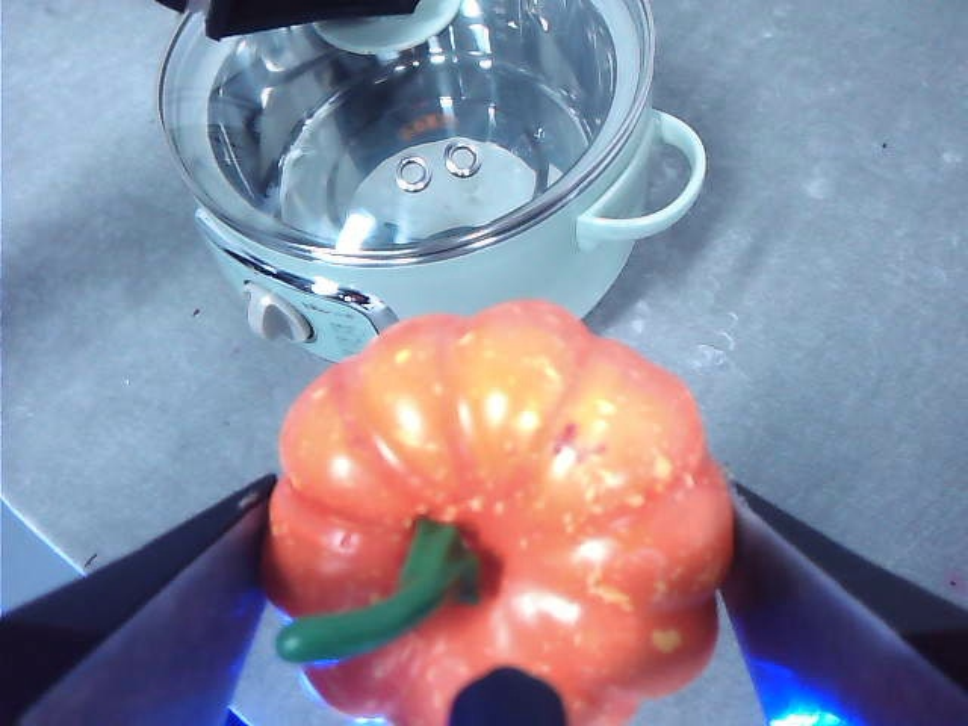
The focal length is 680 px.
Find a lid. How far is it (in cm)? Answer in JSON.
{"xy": [434, 147], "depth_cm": 47.2}
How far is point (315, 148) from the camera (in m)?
0.443
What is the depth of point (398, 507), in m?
0.096
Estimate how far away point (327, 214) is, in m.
0.436
